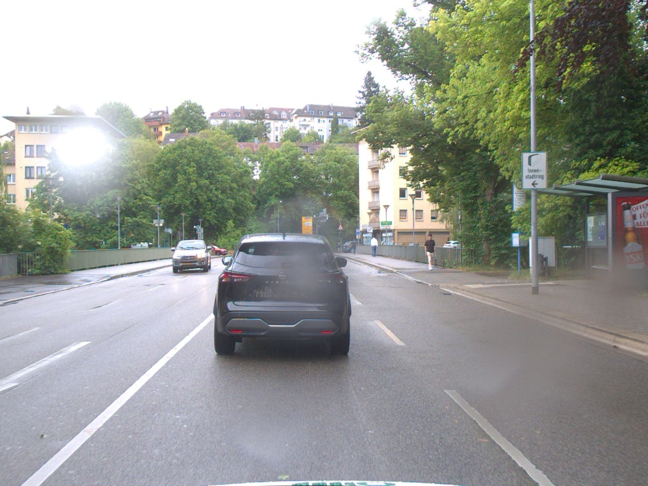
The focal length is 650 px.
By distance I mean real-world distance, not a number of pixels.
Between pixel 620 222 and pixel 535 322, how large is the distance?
211 inches

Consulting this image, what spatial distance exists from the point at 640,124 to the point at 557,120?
4.38 m

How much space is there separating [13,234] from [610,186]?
79.1 feet

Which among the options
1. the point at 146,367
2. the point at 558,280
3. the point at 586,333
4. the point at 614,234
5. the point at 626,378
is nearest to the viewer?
the point at 626,378

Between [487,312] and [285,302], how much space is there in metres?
7.71

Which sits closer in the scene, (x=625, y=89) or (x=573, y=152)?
(x=625, y=89)

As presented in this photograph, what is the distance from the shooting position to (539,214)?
2311 centimetres

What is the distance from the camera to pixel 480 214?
31.4 metres

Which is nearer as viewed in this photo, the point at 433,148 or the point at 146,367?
the point at 146,367

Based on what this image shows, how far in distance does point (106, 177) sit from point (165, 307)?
65.3 metres

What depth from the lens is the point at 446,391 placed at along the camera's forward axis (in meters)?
6.83

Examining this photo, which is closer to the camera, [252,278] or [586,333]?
[252,278]

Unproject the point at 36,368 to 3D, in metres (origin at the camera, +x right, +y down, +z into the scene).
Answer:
(-3.62, 1.51, 8.16)

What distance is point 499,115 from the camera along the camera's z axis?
72.0ft

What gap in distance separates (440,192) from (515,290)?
876 inches

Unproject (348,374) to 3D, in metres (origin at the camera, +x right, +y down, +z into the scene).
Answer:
(0.28, 1.46, 7.60)

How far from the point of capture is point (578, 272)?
73.2ft

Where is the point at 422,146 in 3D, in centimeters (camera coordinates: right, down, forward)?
(481, -454, 3217)

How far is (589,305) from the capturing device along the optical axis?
1360 centimetres

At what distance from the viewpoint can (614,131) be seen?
2139 centimetres

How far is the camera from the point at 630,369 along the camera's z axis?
26.6 ft

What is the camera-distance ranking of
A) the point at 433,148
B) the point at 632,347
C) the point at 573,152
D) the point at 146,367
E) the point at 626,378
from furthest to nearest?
the point at 433,148 > the point at 573,152 > the point at 632,347 > the point at 146,367 > the point at 626,378

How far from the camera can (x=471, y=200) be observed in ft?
103
